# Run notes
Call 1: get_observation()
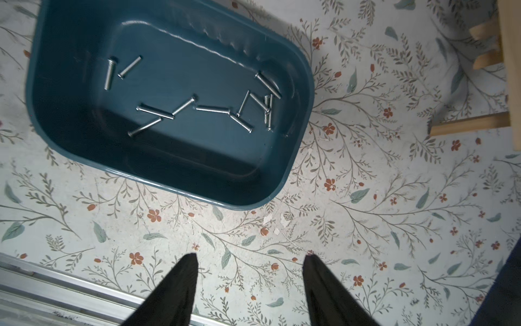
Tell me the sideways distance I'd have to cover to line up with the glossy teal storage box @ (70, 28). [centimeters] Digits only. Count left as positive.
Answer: 17.2
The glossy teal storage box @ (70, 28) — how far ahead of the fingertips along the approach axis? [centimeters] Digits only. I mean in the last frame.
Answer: 13.9
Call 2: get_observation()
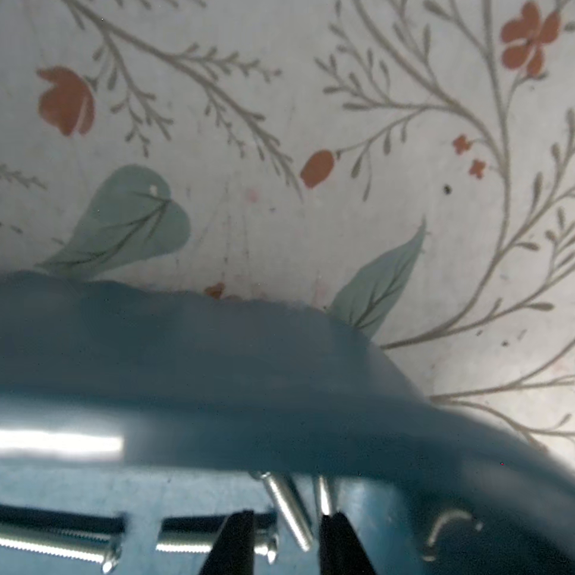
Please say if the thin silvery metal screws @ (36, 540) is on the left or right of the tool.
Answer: left
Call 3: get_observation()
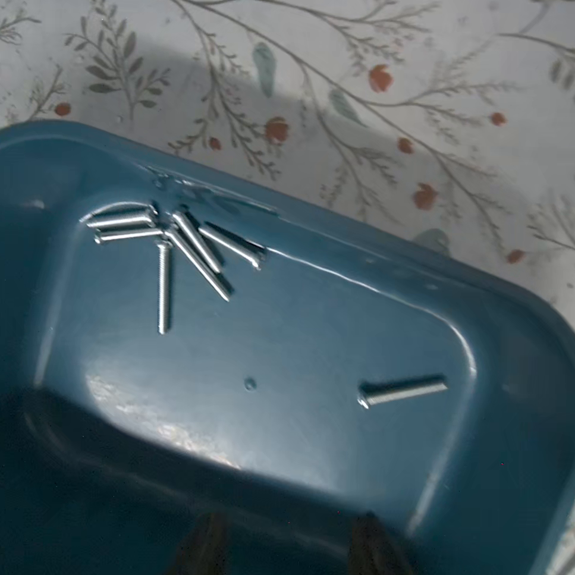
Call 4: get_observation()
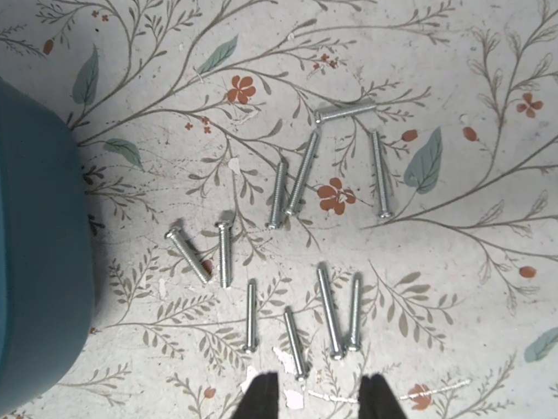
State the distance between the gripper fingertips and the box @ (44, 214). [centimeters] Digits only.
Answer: 14.1
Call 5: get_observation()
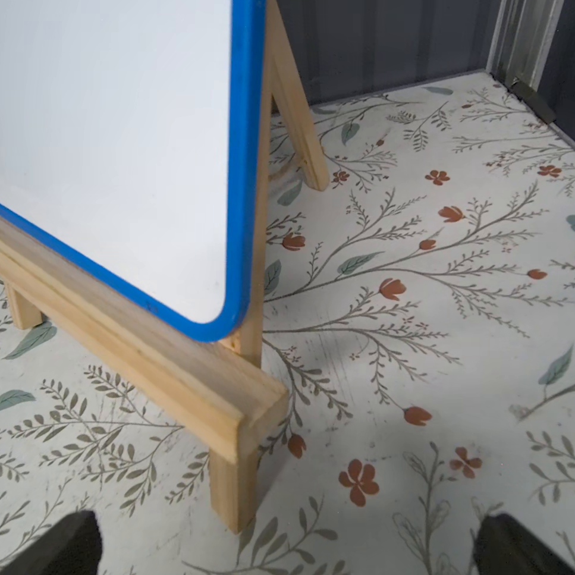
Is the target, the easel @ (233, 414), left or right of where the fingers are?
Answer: left
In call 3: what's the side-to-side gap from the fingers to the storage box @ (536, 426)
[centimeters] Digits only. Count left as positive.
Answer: -10.2
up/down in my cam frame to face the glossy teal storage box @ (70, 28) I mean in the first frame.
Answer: up
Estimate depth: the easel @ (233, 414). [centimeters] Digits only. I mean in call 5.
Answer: 10.0
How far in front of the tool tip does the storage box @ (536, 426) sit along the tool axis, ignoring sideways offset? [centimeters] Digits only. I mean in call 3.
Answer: 6.8
